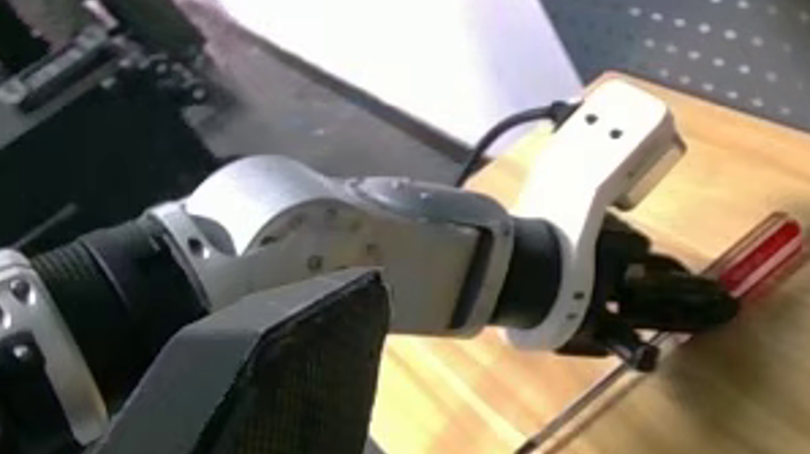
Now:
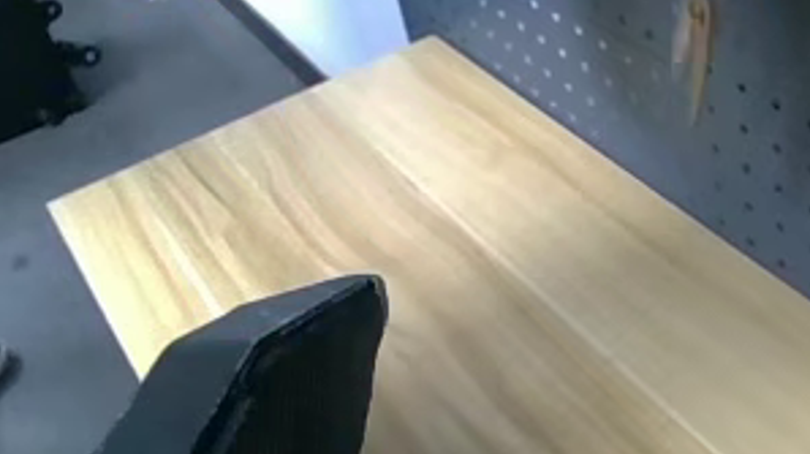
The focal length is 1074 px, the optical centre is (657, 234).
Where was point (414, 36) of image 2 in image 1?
[588, 79]
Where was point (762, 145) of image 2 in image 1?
out of view
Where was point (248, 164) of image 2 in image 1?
hidden
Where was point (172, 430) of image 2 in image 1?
on the gripper
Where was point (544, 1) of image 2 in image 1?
out of view
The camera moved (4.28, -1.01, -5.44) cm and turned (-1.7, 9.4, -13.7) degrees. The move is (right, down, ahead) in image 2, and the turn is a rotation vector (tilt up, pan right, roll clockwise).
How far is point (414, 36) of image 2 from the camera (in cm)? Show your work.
In image 1: (588, 79)
Lens distortion: small
Without the rotation = (588, 79) rotated by (1.7, -9.4, 13.7) degrees = (453, 9)
Disparity in x = 453 - 414 = 39 px
Pixels from centre = 453 - 657 = -204 px
Depth = (focal length × move right - pixels from centre × move ahead) / disparity = (1074 × 4.28 - (-204) × (-5.44)) / 39 = (4596.72 - 1109.76) / 39 = 3486.96 / 39 = 89.4 cm
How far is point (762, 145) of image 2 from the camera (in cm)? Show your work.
In image 1: out of view, so can't triangulate
Depth by eye ≈ 52.6 cm
